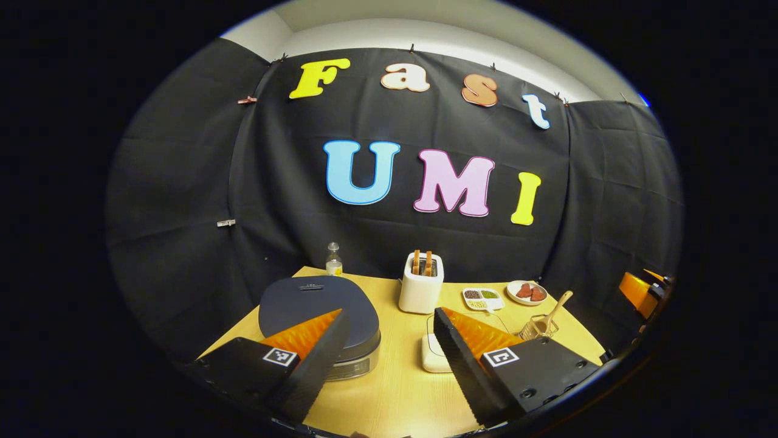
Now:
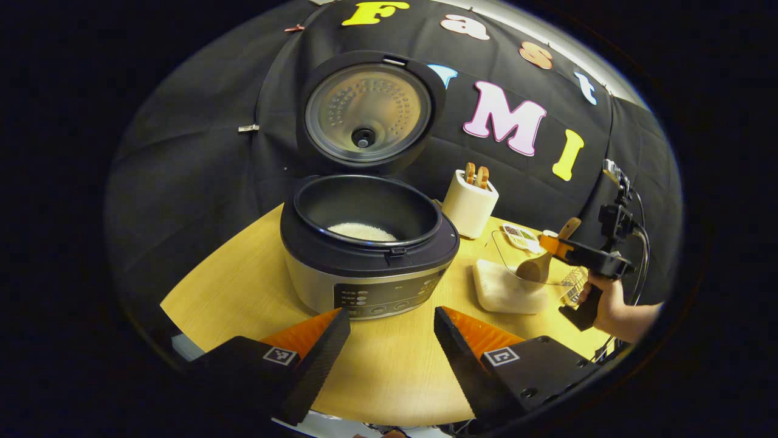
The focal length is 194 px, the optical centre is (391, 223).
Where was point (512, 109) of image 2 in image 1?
[458, 173]
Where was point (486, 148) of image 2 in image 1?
[439, 221]
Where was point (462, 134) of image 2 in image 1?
[414, 213]
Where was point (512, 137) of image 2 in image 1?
[463, 203]
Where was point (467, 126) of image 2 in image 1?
[417, 204]
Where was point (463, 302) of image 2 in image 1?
[411, 367]
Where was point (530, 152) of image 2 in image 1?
[483, 212]
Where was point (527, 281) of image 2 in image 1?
hidden
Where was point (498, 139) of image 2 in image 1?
[449, 209]
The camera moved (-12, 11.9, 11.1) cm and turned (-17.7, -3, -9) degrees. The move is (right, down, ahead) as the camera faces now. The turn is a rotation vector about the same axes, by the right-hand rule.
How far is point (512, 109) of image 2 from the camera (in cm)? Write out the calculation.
Match in image 1: (458, 173)
Lens distortion: too large to triangulate
Depth ~ 54.4 cm
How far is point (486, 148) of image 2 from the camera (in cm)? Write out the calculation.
Match in image 1: (439, 221)
Lens distortion: too large to triangulate
Depth ~ 65.9 cm
